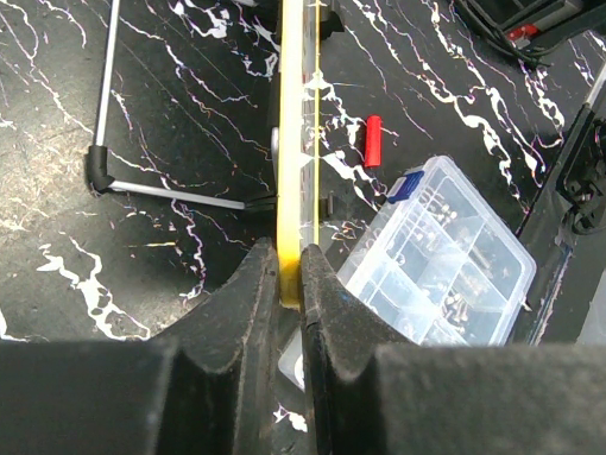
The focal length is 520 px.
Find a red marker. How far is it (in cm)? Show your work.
Position in the image: (373, 124)
Endpoints: (372, 115), (372, 166)
Apparent span = 166 − 115 = 51 px
True span ≈ 4.1 cm
Distance from the camera = focal length × true span ÷ apparent span = 520 × 4.1 ÷ 51 = 41.8 cm
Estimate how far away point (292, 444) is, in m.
0.33
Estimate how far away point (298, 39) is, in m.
0.14
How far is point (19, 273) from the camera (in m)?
0.27
